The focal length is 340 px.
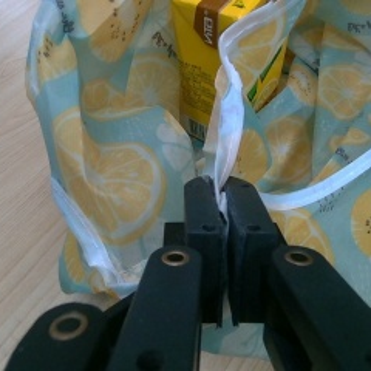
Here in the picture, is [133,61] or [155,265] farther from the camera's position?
[133,61]

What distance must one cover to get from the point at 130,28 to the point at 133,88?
3.0 centimetres

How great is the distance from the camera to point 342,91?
0.747ft

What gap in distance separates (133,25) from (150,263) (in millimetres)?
133

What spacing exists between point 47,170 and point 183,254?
204 millimetres

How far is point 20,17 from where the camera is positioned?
34.9 centimetres

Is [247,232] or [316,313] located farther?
[247,232]

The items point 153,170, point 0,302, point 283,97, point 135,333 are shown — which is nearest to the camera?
point 135,333

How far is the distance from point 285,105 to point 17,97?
224 mm

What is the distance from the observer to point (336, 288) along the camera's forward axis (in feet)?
0.204

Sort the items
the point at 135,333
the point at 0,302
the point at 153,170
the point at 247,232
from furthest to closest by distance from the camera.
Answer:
the point at 0,302 → the point at 153,170 → the point at 247,232 → the point at 135,333

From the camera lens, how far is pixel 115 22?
0.153 metres

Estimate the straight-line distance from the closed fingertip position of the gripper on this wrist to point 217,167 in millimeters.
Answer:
14

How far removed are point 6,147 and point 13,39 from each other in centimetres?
13.8

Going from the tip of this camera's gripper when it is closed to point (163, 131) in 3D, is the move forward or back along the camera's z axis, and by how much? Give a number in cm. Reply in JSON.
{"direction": "forward", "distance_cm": 5.7}

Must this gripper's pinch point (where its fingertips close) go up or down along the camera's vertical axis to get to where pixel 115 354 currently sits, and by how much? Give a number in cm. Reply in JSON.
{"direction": "down", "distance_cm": 1.7}

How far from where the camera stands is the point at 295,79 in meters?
0.232

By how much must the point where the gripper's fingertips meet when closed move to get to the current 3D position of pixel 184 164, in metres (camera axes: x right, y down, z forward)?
(-0.008, -0.018, 0.055)

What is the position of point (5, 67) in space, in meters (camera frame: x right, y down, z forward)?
(-0.169, -0.111, 0.311)

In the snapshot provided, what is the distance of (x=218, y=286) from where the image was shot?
0.083 m

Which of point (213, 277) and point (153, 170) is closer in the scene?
point (213, 277)

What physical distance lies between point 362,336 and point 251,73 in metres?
0.131

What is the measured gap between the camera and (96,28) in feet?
0.465

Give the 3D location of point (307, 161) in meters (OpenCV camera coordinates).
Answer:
(0.080, -0.016, 0.223)

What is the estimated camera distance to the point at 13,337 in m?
0.192

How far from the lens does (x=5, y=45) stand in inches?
12.90

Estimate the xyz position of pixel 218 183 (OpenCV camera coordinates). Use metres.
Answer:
(0.011, -0.001, 0.112)
